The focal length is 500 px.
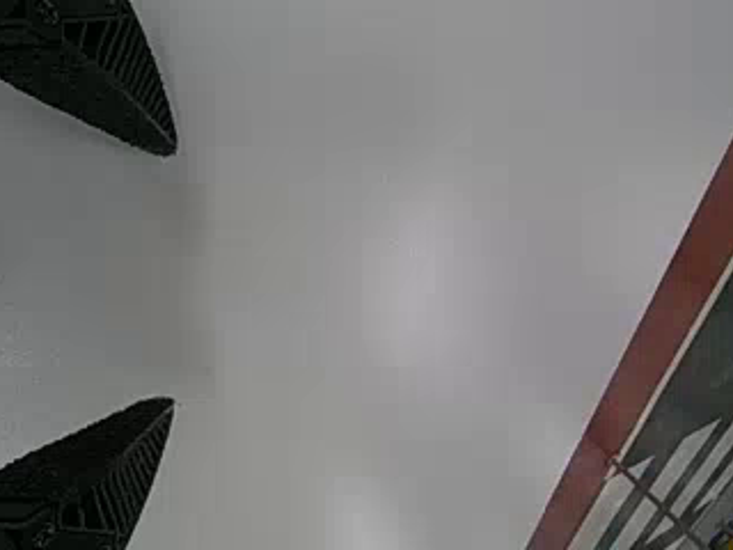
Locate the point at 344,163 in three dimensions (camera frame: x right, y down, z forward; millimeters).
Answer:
(-10, -49, 218)

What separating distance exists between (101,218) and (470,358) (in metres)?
0.250

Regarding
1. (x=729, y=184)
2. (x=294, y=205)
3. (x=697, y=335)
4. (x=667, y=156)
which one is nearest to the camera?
(x=294, y=205)

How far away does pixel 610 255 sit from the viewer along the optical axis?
364 millimetres

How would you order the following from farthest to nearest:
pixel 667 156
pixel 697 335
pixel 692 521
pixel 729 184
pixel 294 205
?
pixel 692 521, pixel 697 335, pixel 729 184, pixel 667 156, pixel 294 205

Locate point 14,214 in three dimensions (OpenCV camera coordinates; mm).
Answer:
(-120, -21, 168)

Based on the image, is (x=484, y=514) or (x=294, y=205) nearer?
(x=294, y=205)

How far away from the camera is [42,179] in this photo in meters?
0.167

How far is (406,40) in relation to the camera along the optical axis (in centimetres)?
20.2

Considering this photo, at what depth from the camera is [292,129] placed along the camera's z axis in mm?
199

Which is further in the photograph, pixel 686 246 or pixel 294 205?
pixel 686 246

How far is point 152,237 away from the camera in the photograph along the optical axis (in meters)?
0.195

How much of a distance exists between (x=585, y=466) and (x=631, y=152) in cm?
330.5

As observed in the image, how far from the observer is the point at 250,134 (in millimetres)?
192

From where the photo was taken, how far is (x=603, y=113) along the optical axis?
0.920 ft

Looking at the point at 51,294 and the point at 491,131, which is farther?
the point at 491,131

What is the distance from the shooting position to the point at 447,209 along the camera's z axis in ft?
0.859

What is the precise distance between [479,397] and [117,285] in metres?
0.278

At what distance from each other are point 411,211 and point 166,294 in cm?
12.2

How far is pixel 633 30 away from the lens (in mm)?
258

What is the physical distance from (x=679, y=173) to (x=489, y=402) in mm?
220

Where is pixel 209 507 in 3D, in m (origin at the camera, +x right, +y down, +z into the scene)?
(-0.094, 0.140, 0.298)

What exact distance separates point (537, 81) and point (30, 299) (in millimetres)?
243
